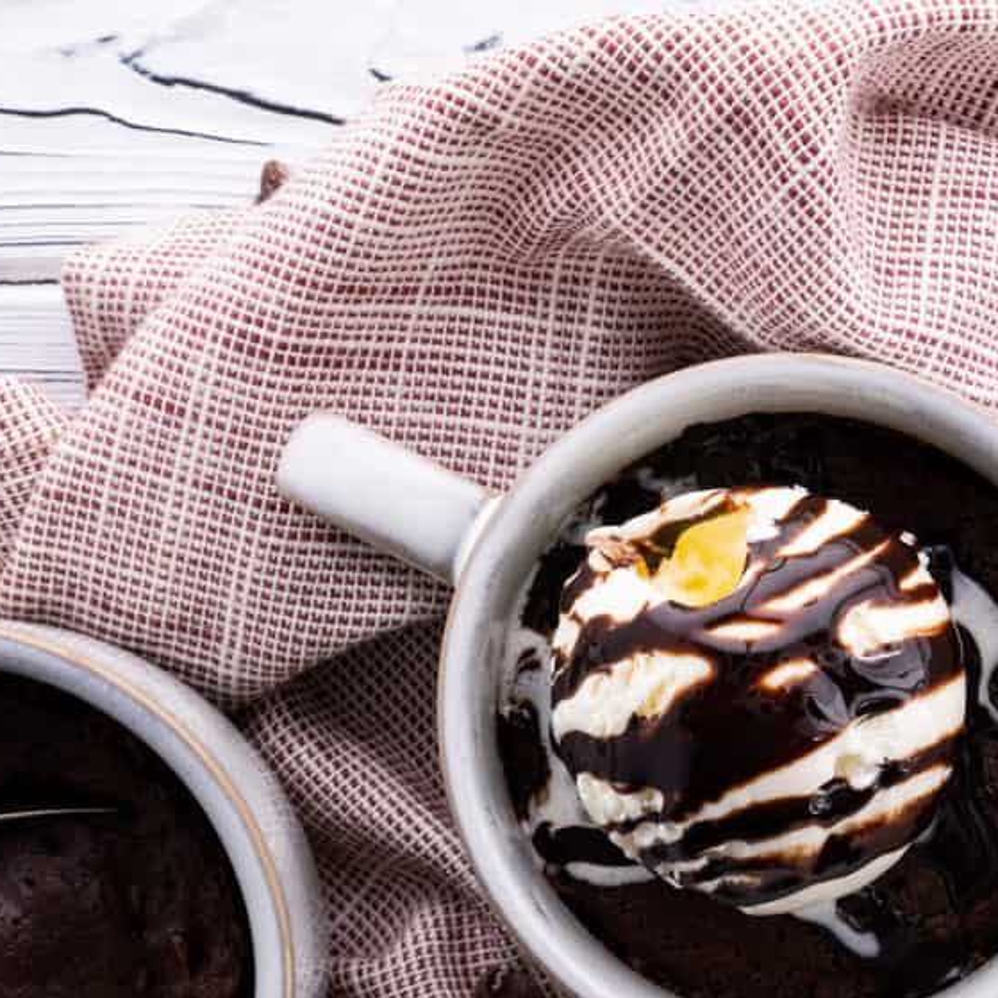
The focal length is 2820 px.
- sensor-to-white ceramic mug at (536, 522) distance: 404 millimetres
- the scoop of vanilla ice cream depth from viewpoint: 386 millimetres
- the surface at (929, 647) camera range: 394 millimetres
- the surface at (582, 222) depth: 438 millimetres
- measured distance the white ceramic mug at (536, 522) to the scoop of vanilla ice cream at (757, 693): 44 millimetres
